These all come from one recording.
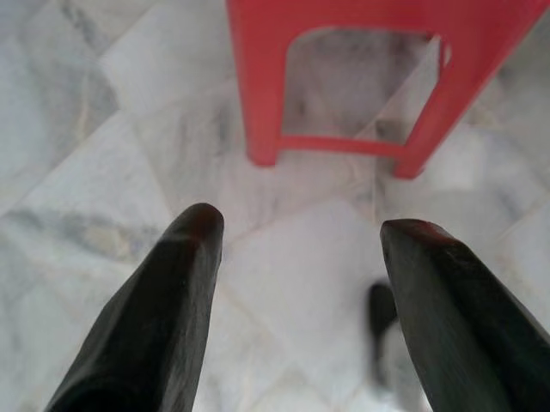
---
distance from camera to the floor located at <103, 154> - 28.4 inches
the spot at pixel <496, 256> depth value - 24.9 inches
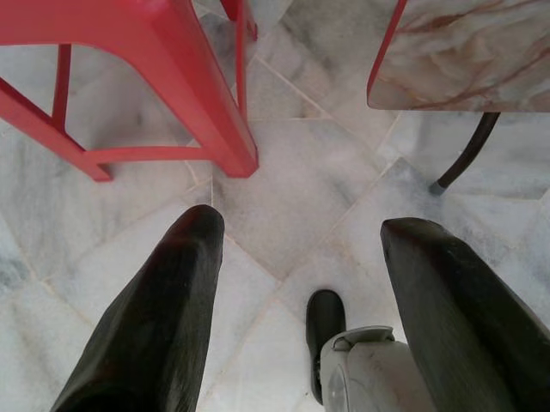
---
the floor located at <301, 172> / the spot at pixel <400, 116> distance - 8.8 inches
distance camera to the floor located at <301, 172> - 26.4 inches
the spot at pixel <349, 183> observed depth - 26.2 inches
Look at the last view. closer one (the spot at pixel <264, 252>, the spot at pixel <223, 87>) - the spot at pixel <223, 87>
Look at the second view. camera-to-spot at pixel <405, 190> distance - 25.9 inches
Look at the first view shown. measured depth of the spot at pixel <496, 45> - 11.4 inches
